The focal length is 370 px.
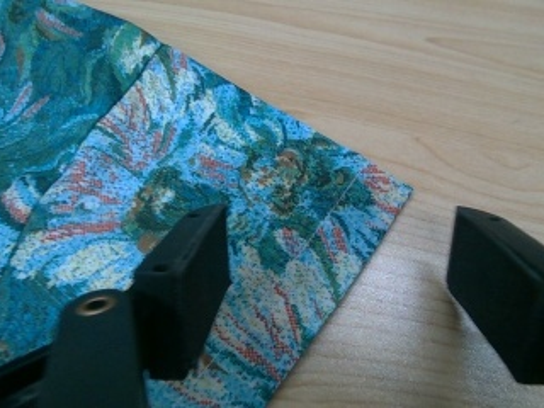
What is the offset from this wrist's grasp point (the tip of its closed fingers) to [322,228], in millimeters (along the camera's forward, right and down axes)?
(5, -3, 1)

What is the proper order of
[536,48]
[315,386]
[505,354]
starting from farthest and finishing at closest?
[536,48] > [315,386] > [505,354]

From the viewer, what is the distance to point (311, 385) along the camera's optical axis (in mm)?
95

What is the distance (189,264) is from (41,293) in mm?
67

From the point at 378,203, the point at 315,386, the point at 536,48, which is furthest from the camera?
the point at 536,48

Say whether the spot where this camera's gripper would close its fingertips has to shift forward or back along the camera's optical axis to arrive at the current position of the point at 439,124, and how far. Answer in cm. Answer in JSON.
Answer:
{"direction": "forward", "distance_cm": 2.5}

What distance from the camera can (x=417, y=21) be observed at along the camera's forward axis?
17.1cm

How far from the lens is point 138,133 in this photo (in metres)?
0.143

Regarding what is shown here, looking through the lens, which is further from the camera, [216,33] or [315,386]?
[216,33]

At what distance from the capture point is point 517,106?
137 millimetres

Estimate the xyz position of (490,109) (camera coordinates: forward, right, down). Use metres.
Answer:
(0.138, 0.086, -0.037)

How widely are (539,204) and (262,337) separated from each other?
0.323ft

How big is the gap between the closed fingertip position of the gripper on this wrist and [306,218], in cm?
1.1

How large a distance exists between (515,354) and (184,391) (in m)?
0.077

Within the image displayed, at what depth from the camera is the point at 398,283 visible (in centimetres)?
10.6

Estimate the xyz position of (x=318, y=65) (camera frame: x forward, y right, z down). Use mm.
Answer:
(161, 21, -61)

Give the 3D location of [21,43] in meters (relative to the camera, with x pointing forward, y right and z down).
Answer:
(0.171, -0.109, -0.070)

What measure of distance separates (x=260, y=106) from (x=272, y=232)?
53mm

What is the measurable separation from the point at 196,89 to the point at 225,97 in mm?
12

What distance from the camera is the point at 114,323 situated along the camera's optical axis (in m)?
0.061

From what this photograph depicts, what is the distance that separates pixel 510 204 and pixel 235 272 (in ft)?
0.302

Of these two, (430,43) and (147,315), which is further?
(430,43)

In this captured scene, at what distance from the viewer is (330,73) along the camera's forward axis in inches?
6.19

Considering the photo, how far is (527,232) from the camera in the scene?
0.109 meters

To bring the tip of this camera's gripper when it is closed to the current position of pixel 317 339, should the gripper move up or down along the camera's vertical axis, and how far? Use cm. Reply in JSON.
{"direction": "down", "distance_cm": 3.1}

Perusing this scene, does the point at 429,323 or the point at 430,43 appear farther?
the point at 430,43

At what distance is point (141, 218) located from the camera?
126 millimetres
